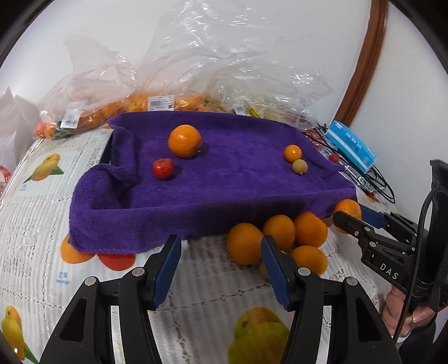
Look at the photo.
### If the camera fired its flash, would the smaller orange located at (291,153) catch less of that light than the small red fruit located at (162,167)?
Yes.

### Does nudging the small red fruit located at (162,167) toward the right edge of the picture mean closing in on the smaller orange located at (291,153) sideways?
Yes.

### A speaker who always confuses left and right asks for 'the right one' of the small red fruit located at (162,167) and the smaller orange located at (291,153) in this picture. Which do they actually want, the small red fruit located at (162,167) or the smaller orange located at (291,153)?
The small red fruit.

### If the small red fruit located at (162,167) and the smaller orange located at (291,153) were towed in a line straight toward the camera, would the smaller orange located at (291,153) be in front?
No.

